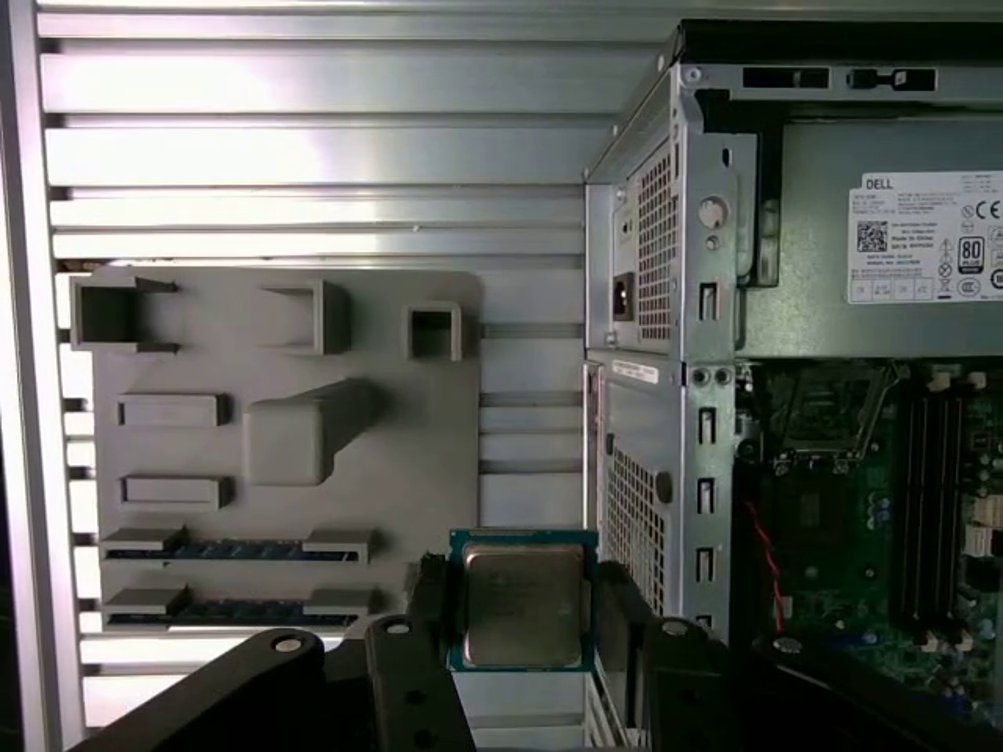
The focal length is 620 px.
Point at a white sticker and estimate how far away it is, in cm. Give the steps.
Pixel: (925, 243)
Edge pixels: (925, 173), (925, 303)
Apparent span = 303 - 173 = 130 px
True span ≈ 4.2 cm
Distance from the camera = focal length * true span / apparent span = 620 * 4.2 / 130 = 20.0 cm
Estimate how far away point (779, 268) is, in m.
0.20
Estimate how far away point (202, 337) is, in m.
0.35
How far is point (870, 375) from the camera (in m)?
0.33
